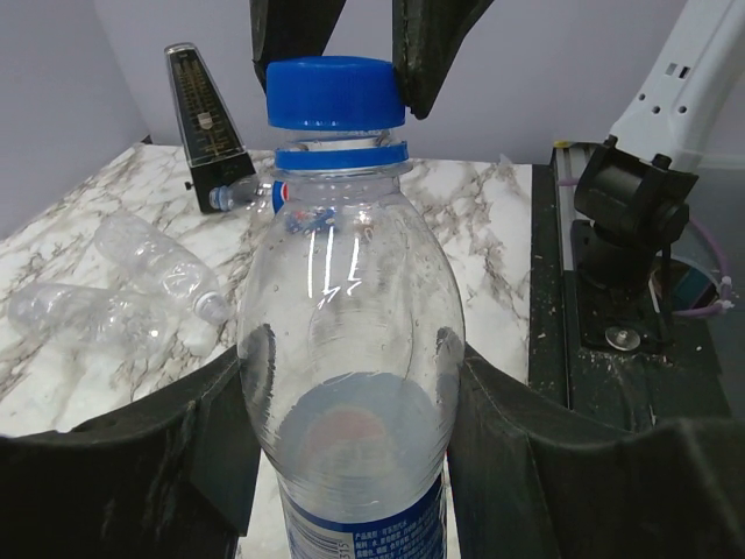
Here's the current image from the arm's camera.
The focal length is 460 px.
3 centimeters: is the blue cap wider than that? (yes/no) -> No
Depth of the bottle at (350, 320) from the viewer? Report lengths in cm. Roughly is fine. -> 9 centimeters.
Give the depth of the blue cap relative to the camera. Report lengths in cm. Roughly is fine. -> That's 9 centimeters.
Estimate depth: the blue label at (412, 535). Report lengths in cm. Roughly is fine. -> Somewhere near 11 centimeters.
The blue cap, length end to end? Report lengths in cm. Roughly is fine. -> 3 centimeters.
